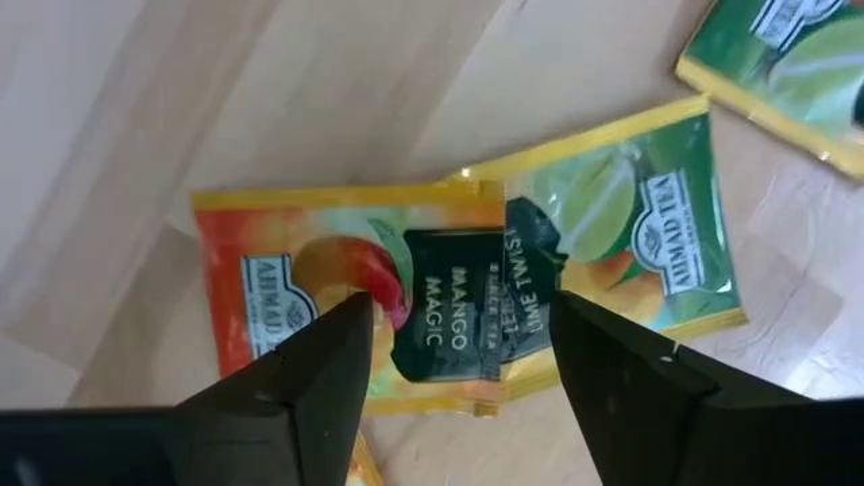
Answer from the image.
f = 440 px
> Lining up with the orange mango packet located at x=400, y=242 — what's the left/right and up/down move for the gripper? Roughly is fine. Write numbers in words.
left two centimetres, up two centimetres
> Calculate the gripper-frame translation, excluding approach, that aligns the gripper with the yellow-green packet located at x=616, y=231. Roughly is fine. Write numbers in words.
right four centimetres, up two centimetres
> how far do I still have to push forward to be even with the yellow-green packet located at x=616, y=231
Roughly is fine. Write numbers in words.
one centimetre
